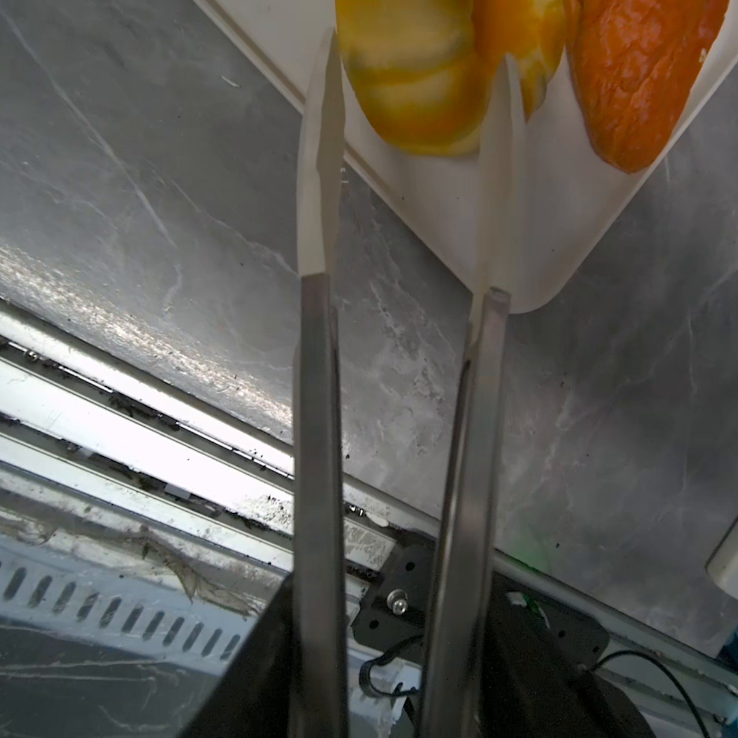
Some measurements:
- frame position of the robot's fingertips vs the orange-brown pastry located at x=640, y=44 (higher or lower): Lower.
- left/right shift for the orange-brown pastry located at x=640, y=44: Right by 11.4 cm.
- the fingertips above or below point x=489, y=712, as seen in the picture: Above.
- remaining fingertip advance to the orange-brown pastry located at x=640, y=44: 15.9 cm.
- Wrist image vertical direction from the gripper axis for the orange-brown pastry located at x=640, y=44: Up.
